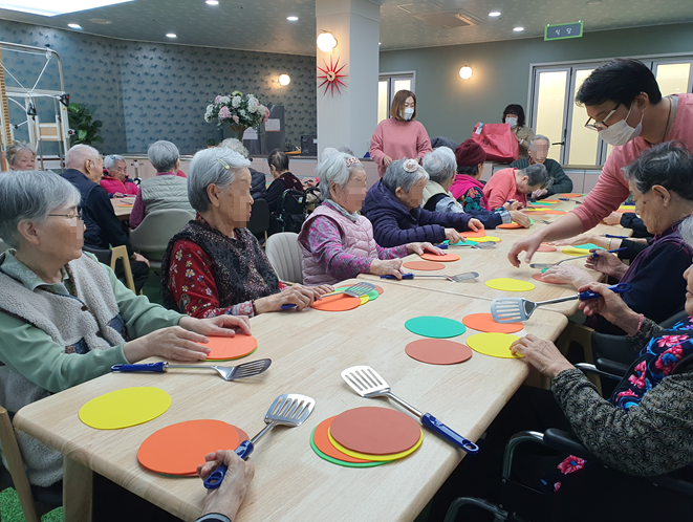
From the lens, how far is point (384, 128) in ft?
16.0

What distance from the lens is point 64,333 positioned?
1277 millimetres

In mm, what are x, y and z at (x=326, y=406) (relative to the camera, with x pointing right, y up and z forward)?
(-40, -295, 981)

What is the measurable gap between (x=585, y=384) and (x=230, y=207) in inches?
49.0

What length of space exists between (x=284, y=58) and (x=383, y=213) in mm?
9019

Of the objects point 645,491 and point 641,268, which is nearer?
point 645,491

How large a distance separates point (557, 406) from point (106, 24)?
925 cm

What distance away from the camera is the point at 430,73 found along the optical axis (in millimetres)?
9789

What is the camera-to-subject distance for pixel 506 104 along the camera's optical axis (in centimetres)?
917

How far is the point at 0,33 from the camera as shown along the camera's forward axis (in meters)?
7.93

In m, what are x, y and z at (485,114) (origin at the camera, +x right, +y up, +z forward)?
(2.72, 2.86, 9.43)

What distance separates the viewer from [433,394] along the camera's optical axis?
103 centimetres

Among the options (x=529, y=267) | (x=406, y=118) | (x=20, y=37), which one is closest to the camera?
(x=529, y=267)

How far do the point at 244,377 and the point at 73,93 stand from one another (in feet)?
32.0

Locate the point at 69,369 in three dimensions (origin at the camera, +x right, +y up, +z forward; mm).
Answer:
(-663, -260, 1157)

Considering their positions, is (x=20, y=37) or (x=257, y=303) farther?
(x=20, y=37)

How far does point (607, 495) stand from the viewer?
1.06m

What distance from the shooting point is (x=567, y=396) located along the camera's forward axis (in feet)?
3.55

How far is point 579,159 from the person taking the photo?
29.9 ft

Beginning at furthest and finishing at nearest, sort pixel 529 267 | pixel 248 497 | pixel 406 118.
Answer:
pixel 406 118, pixel 529 267, pixel 248 497

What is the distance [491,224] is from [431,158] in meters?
0.59

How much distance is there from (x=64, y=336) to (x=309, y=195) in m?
3.88

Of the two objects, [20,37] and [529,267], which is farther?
[20,37]
